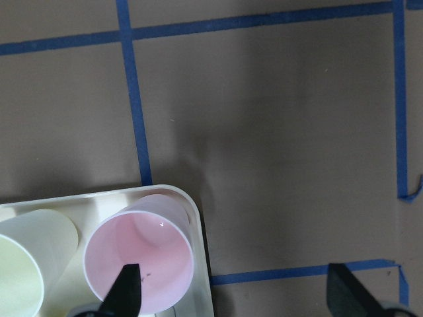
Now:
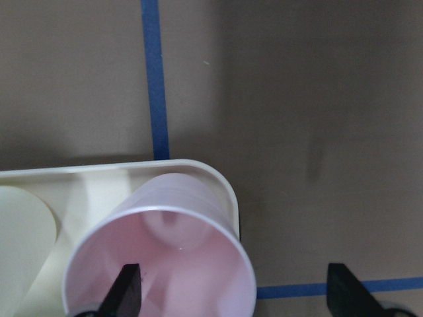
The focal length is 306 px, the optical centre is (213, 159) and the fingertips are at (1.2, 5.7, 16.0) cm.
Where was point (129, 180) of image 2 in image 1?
[126, 200]
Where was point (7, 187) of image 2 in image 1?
[44, 210]
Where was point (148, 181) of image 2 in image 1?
[137, 201]
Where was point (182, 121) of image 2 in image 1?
[160, 158]
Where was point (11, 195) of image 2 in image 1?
[48, 214]
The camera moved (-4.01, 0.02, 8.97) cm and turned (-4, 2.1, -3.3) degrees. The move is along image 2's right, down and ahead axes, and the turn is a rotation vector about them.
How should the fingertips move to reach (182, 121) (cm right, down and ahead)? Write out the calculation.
Same point in image 1: (160, 158)
Lens distortion: small
Corrected for the turn = (160, 158) rotated by (4, -2.1, 3.3) degrees = (149, 133)
Parallax in x = 149 - 182 = -33 px
Pixels from centre = 149 - 213 = -64 px
Depth = (focal length * move right - pixels from centre * move ahead) / parallax = (306 * (-4.01) - (-64) * 8.97) / (-33) = (-1227.06 - (-574.08)) / (-33) = -652.98 / (-33) = 19.8 cm
Right of the camera = (x - centre x) * depth / focal length = (182 - 213) * 19.8 / 306 = -2.0 cm
Down from the camera = (y - centre y) * depth / focal length = (121 - 159) * 19.8 / 306 = -2.5 cm
Offset = (right, down, depth) - fingertips = (-2.0, -2.5, 19.8) - (1.2, 5.7, 16.0) = (-3.2, -8.2, 3.8) cm
If I closed now, would that point be between the fingertips? no
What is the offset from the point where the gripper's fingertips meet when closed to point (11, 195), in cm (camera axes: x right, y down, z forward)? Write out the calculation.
Same point in image 1: (48, 214)
Lens distortion: small
Corrected for the turn = (48, 214) rotated by (4, -2.1, 3.3) degrees = (32, 183)
Parallax in x = 32 - 11 = 21 px
Pixels from centre = 32 - 213 = -181 px
Depth = (focal length * move right - pixels from centre * move ahead) / parallax = (306 * (-4.01) - (-181) * 8.97) / 21 = (-1227.06 - (-1623.57)) / 21 = 396.51 / 21 = 18.9 cm
Right of the camera = (x - centre x) * depth / focal length = (11 - 213) * 18.9 / 306 = -12.5 cm
Down from the camera = (y - centre y) * depth / focal length = (195 - 159) * 18.9 / 306 = 2.2 cm
Offset = (right, down, depth) - fingertips = (-12.5, 2.2, 18.9) - (1.2, 5.7, 16.0) = (-13.7, -3.5, 2.9) cm
If I closed now, would that point be between the fingertips? no
